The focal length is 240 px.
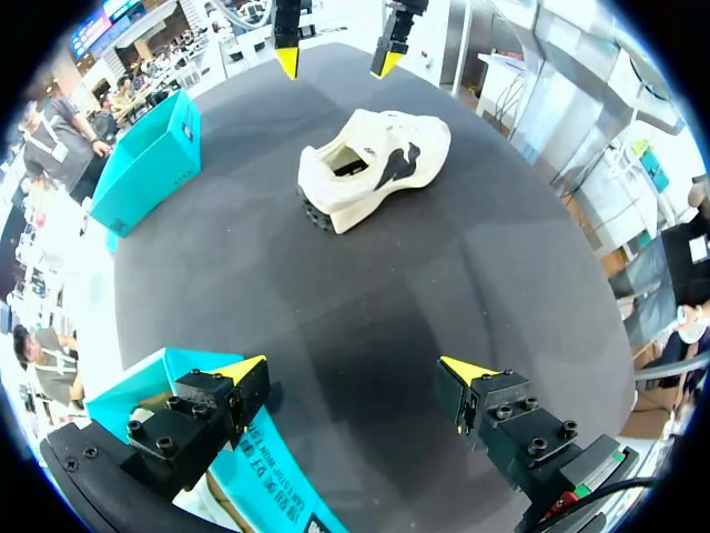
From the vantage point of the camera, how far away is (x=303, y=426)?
246 mm

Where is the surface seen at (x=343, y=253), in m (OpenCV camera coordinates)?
(-0.013, -0.025, 0.320)

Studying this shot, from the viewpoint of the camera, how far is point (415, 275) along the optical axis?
0.302 metres

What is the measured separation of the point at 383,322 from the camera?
0.937 ft

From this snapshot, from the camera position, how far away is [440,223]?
0.325 metres

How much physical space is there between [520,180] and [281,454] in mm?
592

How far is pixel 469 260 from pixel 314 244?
0.222 m

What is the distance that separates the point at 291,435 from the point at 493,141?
640mm

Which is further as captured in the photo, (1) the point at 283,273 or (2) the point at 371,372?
(1) the point at 283,273

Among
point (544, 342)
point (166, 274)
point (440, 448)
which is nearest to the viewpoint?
point (440, 448)

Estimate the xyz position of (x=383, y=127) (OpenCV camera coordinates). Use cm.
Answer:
(4.0, -18.9, 26.5)

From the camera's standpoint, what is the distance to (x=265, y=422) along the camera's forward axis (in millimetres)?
232

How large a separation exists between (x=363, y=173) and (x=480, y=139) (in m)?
0.329

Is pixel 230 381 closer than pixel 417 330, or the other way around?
pixel 230 381

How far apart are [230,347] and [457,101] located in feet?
2.341

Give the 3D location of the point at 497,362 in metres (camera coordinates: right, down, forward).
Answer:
(0.193, 0.121, 0.253)

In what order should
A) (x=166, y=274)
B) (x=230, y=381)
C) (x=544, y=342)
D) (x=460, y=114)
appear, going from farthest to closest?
(x=460, y=114) → (x=166, y=274) → (x=544, y=342) → (x=230, y=381)

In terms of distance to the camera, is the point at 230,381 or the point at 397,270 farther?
the point at 397,270

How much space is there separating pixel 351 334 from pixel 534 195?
417mm

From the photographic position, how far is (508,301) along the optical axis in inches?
10.97

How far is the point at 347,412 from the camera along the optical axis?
251 mm

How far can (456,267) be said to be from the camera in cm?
30.2

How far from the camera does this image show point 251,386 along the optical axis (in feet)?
0.275
